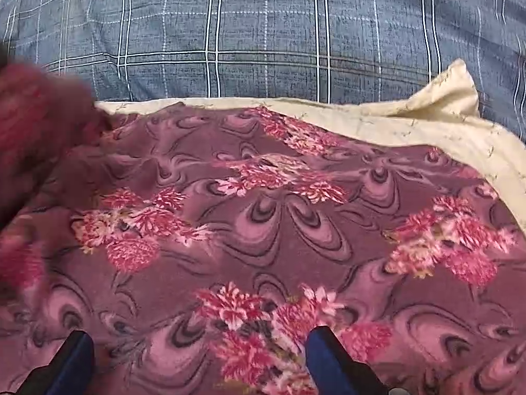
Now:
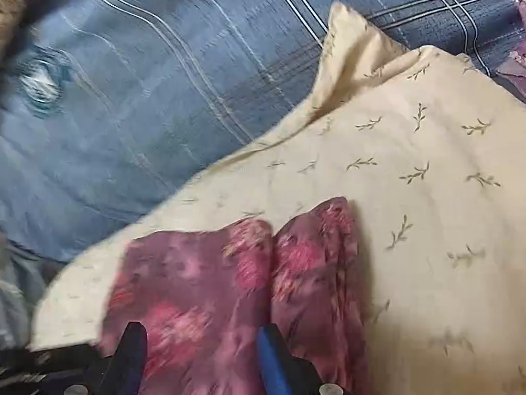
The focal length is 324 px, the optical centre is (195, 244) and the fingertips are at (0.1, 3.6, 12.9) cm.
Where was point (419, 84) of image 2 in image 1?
[494, 139]
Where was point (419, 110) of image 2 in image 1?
[488, 150]
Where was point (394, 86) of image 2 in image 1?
[475, 130]
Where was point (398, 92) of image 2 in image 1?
[477, 134]
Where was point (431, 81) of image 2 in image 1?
[503, 142]
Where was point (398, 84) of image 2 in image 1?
[479, 131]
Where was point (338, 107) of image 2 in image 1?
[421, 119]
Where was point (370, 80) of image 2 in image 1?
[453, 118]
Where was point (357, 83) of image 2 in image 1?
[440, 114]
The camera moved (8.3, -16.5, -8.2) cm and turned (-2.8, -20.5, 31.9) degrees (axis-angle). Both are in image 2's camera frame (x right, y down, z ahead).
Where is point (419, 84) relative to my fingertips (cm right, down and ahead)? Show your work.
Same point in image 1: (494, 139)
Lens distortion: too large to triangulate
Depth by eye ≈ 20.2 cm
Right of the camera ≈ 19.2 cm
Down from the camera ≈ -13.7 cm
From the fingertips = (right, down, depth) - fingertips = (19.2, -13.7, 20.2) - (0.1, 3.6, 12.9) = (19.1, -17.3, 7.3) cm
Would the fingertips close on that exact spot? no
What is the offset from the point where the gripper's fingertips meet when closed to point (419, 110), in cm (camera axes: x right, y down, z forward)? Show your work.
Same point in image 1: (488, 150)
Lens distortion: too large to triangulate
Depth by eye ≈ 19.7 cm
Right of the camera ≈ 18.0 cm
Down from the camera ≈ -10.8 cm
From the fingertips = (right, down, depth) - fingertips = (18.0, -10.8, 19.7) - (0.1, 3.6, 12.9) = (17.9, -14.4, 6.8) cm
Would the fingertips close on that exact spot? no
